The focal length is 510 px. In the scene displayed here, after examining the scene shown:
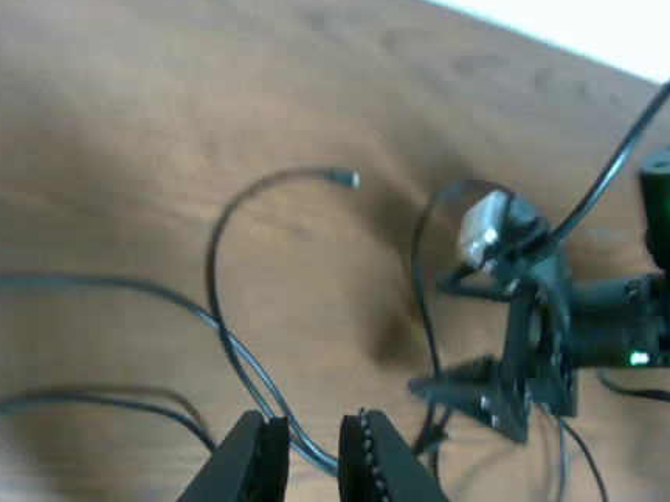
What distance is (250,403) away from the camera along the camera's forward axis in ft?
1.16

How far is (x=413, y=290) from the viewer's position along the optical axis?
18.03 inches

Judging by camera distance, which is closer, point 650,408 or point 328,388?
point 328,388

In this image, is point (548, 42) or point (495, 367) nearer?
point (495, 367)

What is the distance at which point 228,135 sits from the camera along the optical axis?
424mm

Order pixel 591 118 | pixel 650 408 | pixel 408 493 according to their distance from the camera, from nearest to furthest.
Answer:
pixel 408 493
pixel 650 408
pixel 591 118

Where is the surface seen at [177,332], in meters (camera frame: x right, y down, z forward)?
(-0.110, 0.057, 0.346)

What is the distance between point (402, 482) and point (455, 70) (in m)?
0.61

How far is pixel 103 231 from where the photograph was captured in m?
0.35

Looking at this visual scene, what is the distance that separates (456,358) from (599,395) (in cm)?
18.7

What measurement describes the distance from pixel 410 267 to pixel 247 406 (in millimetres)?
198

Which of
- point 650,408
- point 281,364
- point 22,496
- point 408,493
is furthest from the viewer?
point 650,408

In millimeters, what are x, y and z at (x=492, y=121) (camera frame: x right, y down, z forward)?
(185, -153, 605)

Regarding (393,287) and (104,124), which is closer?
(104,124)

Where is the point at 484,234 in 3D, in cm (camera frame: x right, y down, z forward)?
(8.5, -0.9, 29.1)

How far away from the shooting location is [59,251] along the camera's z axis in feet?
1.07

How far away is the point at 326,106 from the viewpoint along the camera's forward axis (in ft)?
1.61

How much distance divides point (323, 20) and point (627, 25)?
46.6 cm

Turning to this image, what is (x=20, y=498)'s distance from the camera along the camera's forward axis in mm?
271

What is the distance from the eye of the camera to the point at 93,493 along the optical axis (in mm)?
288

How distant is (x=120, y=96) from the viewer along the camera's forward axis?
0.39 m

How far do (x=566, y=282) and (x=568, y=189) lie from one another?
0.35 m

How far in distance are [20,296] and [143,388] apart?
3.77 inches
